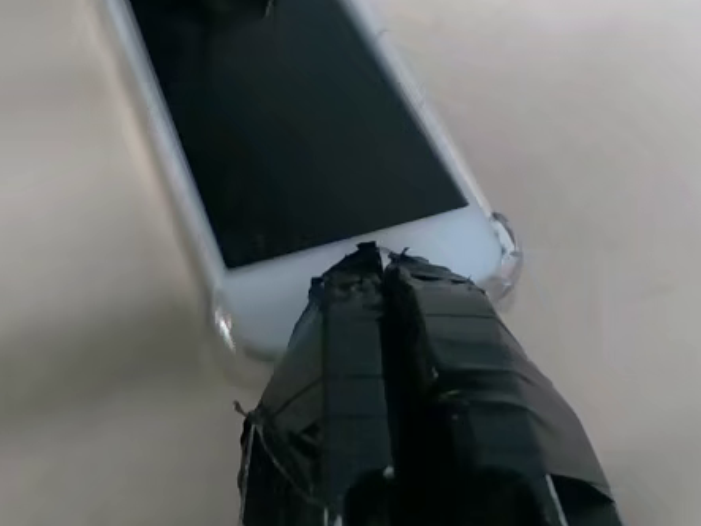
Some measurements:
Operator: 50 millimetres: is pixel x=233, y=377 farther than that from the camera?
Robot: yes
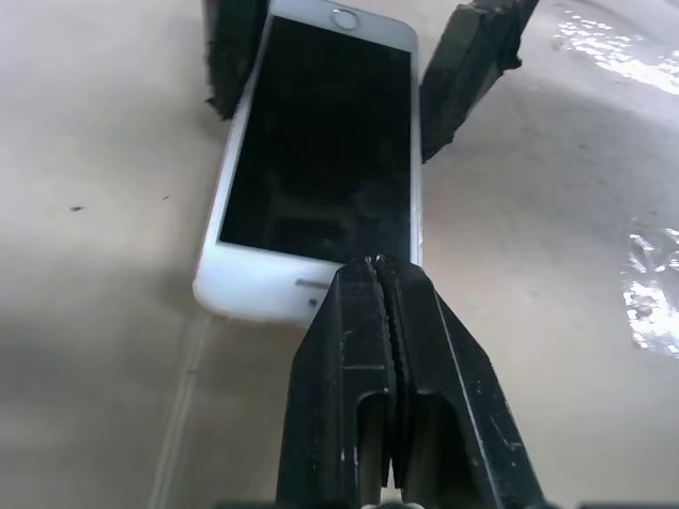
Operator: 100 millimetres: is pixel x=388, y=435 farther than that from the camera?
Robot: no
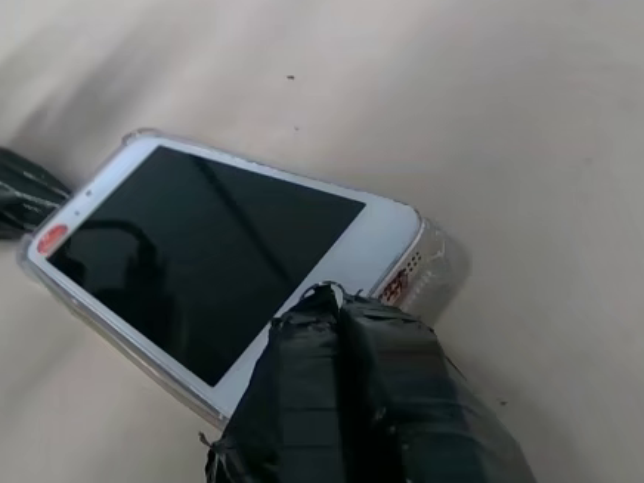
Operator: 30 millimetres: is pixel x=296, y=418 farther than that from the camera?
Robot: yes
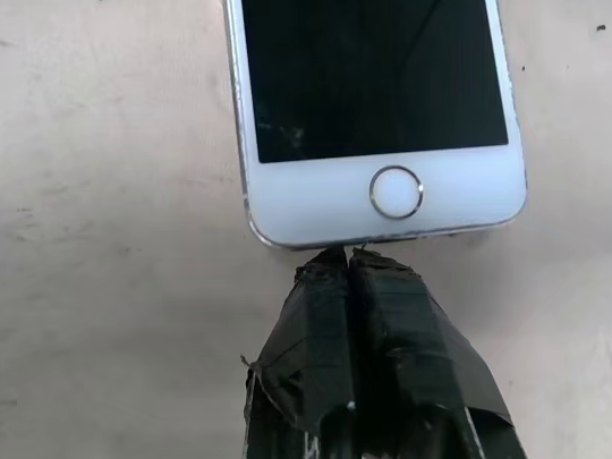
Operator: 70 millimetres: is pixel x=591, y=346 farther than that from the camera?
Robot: yes
